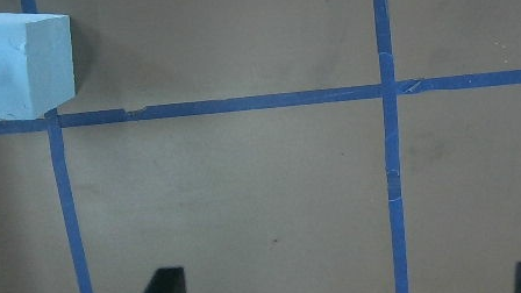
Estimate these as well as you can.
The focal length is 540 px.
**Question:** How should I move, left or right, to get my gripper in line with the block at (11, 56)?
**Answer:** Easy: left.

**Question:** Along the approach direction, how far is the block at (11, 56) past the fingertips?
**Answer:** 17 cm ahead.

